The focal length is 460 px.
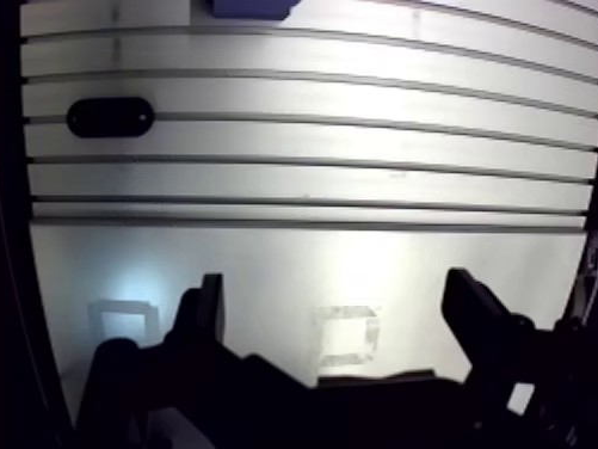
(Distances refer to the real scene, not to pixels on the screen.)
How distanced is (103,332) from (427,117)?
505 millimetres

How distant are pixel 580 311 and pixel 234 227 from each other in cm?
57.7

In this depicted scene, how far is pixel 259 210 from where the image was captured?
21.68 inches

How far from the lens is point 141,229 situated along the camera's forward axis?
1.722 feet

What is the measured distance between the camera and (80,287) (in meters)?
0.540

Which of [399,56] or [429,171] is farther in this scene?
[429,171]

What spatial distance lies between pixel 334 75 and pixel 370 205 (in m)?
0.165

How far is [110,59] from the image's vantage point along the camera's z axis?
0.463 m

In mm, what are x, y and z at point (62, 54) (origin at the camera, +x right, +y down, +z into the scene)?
(-269, -199, 452)

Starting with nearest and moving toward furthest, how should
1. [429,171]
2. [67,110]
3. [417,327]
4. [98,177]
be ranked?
[67,110] < [98,177] < [429,171] < [417,327]

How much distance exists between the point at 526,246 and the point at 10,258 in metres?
0.710

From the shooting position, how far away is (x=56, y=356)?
570 mm

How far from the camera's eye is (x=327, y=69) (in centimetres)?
50.1

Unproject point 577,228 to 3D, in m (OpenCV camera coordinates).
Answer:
(0.435, 0.005, 0.618)

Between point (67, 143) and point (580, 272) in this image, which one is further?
point (580, 272)

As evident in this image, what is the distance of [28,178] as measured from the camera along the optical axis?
498 mm

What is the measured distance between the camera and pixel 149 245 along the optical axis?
0.533 m

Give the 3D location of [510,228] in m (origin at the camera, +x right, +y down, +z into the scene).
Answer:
(0.301, 0.005, 0.602)

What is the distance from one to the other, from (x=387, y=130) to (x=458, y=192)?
0.429 feet

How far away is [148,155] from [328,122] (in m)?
0.215

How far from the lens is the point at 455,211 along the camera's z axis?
22.99 inches

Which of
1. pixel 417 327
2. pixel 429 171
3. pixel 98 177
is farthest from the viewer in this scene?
pixel 417 327

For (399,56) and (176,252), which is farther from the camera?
(176,252)
